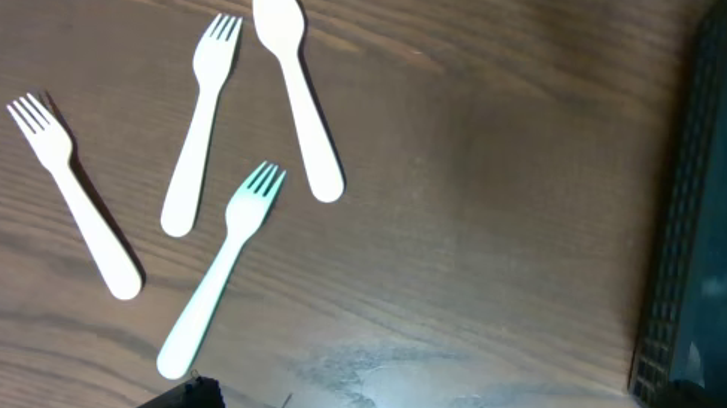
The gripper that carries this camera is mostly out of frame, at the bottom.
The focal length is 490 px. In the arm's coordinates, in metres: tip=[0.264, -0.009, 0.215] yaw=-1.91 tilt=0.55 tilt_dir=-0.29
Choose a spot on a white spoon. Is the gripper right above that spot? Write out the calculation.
White spoon: at (279, 17)
Going straight down, the gripper lands at: (441, 318)
Offset right in the picture: about -0.114 m
Offset up in the picture: about 0.207 m
Picture right, in the arm's axes = (cos(yaw), sin(yaw)) = (cos(-1.91), sin(-1.91)) = (-0.333, -0.943)
Picture up, in the arm's axes = (-sin(yaw), cos(yaw)) = (0.943, -0.333)
Move = offset right * picture right + offset up * picture up = -0.114 * (-0.333, -0.943) + 0.207 * (0.943, -0.333) = (0.233, 0.039) m
New position = tip + move = (0.264, -0.009) + (0.233, 0.039) = (0.497, 0.030) m
Distance to move = sqrt(0.233^2 + 0.039^2) = 0.236 m
Lined up (within 0.02 m)? 0.236 >= 0.02, so no
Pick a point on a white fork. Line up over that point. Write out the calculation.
White fork: at (45, 131)
Going straight down, the gripper lands at: (441, 318)
Offset right in the picture: about -0.281 m
Offset up in the picture: about 0.128 m
Picture right, in the arm's axes = (cos(yaw), sin(yaw)) = (cos(-1.91), sin(-1.91)) = (-0.333, -0.943)
Picture up, in the arm's axes = (-sin(yaw), cos(yaw)) = (0.943, -0.333)
Move = offset right * picture right + offset up * picture up = -0.281 * (-0.333, -0.943) + 0.128 * (0.943, -0.333) = (0.214, 0.222) m
New position = tip + move = (0.264, -0.009) + (0.214, 0.222) = (0.478, 0.213) m
Distance to move = sqrt(0.214^2 + 0.222^2) = 0.308 m
Already lined up (within 0.02 m)? 0.308 >= 0.02, so no
